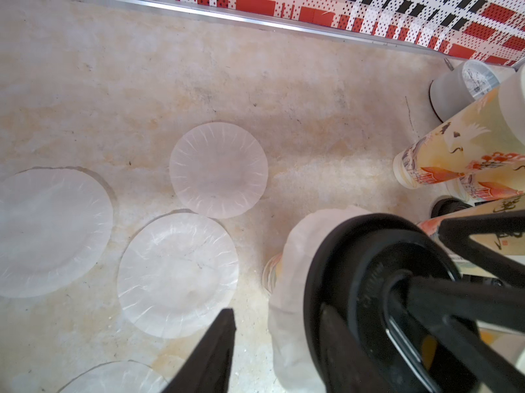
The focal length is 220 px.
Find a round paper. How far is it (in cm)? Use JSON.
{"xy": [218, 161], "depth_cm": 27.9}
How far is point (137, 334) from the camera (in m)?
0.220
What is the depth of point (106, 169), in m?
0.249
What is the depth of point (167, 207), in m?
0.256
